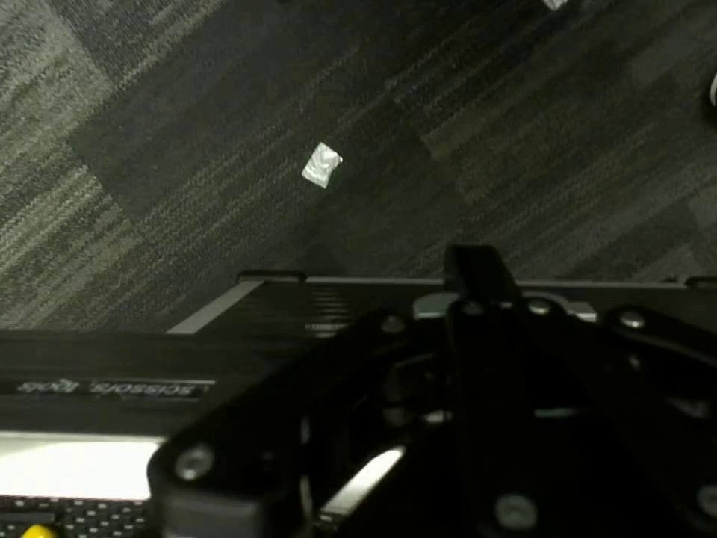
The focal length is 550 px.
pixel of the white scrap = 321,164
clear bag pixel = not found
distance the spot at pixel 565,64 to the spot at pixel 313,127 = 44 cm
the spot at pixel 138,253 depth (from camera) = 108 cm
